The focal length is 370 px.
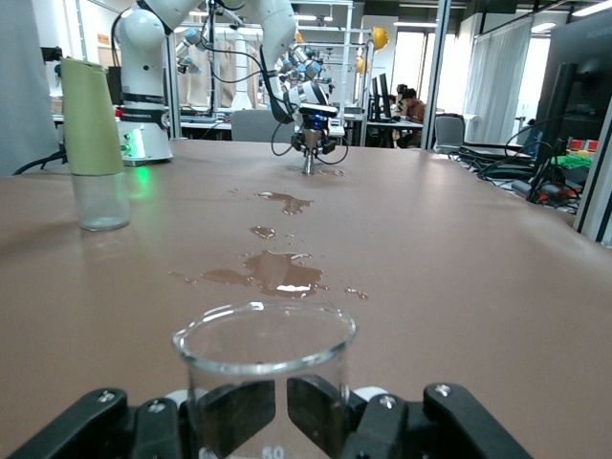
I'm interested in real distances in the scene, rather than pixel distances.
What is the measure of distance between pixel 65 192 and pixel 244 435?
81.4 cm

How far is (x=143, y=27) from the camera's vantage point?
3.061 feet

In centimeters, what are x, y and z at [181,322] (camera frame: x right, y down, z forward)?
(-11.7, 8.5, 34.2)

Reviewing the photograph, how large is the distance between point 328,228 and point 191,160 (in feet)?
2.408

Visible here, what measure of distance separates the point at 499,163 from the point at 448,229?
70.4cm

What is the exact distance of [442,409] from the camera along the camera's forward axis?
95 millimetres

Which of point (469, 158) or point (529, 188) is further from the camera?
point (469, 158)

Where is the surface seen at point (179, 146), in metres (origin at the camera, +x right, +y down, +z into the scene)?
(-0.523, -0.343, 1.502)

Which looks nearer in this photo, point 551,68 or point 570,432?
point 570,432

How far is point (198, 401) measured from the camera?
0.100 meters

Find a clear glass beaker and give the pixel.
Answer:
[263,367]

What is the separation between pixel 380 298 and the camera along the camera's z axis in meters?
0.399

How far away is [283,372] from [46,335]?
0.312 meters

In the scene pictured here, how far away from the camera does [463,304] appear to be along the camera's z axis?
0.394 metres

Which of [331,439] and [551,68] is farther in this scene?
[551,68]

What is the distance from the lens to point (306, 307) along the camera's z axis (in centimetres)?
15.8

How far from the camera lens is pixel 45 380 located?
0.874ft

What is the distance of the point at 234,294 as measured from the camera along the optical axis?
396mm
